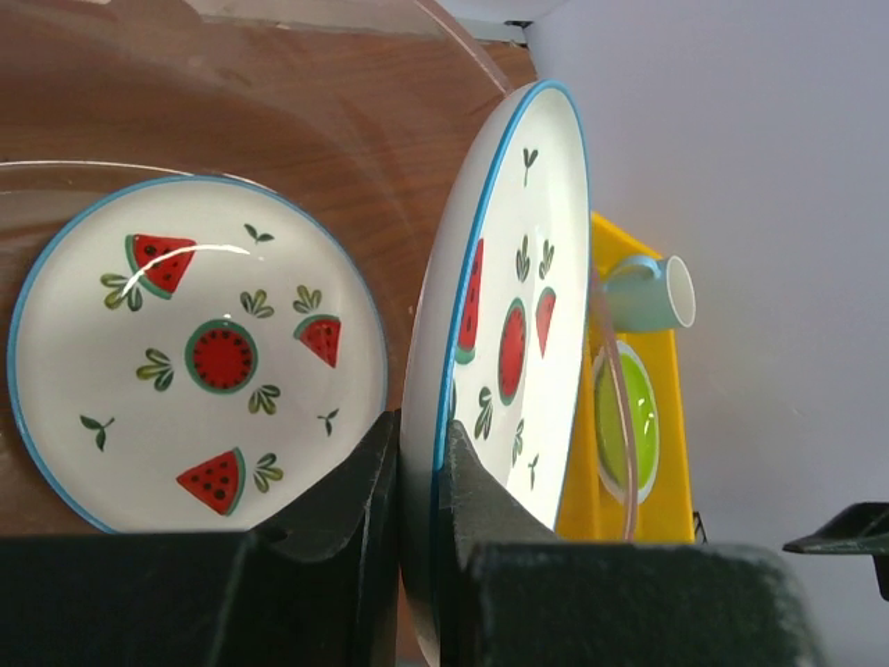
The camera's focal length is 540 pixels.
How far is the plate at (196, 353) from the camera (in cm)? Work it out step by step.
True size ≈ 19.8 cm
Opposite edges: (36, 462), (341, 248)
Size in the image = √((341 − 36)² + (462 − 248)²) = 373 px
Distance = focal length × true size / size in the image = 540 × 19.8 / 373 = 28.7 cm
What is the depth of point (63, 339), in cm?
23.3
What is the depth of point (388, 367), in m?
0.398
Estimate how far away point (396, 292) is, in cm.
42.3
